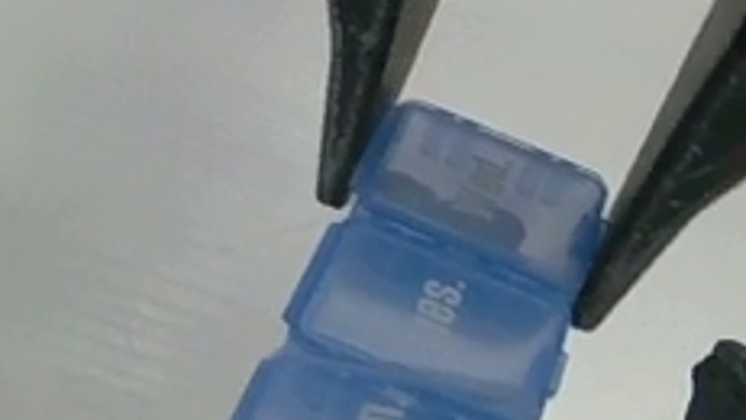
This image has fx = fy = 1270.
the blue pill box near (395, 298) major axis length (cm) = 3.9
